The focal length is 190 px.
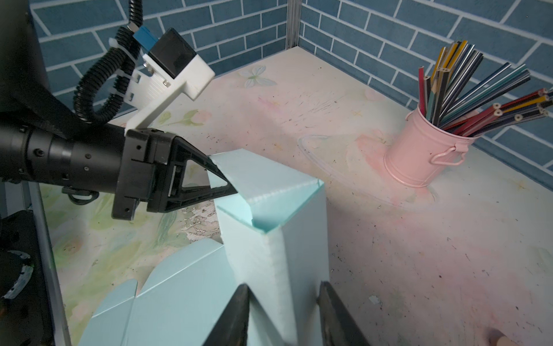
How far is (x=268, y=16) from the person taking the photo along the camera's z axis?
23.67 inches

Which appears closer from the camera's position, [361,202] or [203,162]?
[203,162]

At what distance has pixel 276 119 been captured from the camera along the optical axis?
0.45 metres

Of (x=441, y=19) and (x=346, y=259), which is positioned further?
(x=441, y=19)

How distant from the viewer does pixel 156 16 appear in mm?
429

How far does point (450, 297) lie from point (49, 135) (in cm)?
45.5

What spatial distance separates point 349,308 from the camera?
0.25 meters

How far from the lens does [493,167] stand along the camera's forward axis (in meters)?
0.40

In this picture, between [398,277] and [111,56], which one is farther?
[398,277]

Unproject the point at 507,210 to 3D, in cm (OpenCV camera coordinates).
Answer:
(40.0, 4.7, 34.5)

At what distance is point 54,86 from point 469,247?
800mm

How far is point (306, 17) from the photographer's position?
2.070 ft

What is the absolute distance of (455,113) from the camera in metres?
0.31

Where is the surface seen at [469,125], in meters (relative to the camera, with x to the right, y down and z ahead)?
(0.241, -0.067, 0.249)

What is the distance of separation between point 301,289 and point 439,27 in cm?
56.7

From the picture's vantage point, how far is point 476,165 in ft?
1.31

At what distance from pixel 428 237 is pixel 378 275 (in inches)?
4.36
